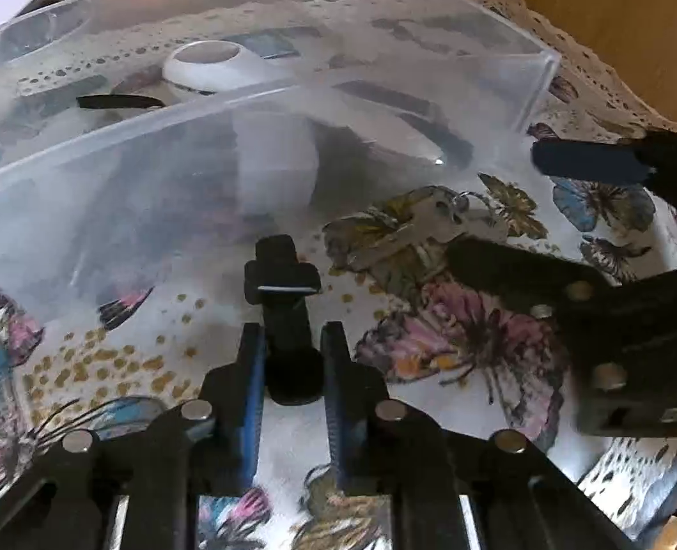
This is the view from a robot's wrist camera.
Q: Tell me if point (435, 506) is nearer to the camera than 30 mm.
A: No
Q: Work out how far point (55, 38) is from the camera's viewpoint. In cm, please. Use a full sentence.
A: Relative to the camera, point (55, 38) sits at a depth of 15.9 cm.
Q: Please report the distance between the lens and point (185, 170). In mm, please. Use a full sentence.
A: From the viewpoint of this photo, point (185, 170) is 99 mm away.
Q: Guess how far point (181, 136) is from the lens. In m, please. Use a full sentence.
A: From where the picture was taken, point (181, 136) is about 0.087 m away.
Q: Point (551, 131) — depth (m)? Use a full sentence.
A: The estimated depth of point (551, 131) from the camera is 0.240 m.
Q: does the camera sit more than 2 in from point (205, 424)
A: Yes
